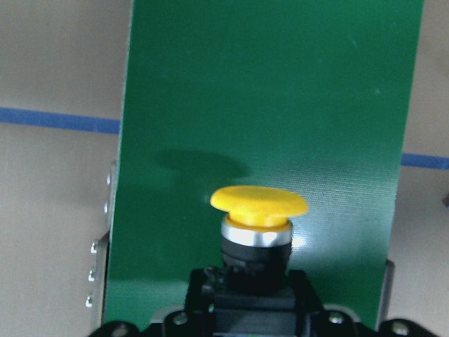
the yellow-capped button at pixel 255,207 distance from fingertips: 5cm
